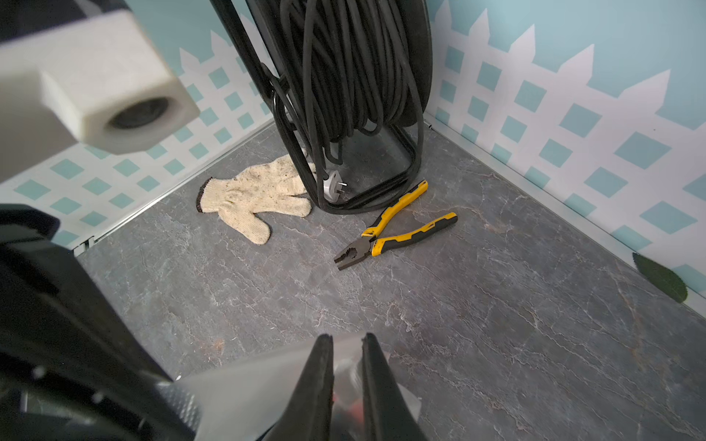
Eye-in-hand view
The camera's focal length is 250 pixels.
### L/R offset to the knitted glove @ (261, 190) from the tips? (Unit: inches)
Estimate: 6.0 in left.

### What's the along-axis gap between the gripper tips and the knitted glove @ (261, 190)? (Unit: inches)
13.2 in.

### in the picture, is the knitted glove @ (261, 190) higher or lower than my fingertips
The knitted glove @ (261, 190) is higher in the picture.

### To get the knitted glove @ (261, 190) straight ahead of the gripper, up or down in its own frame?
Shift down.

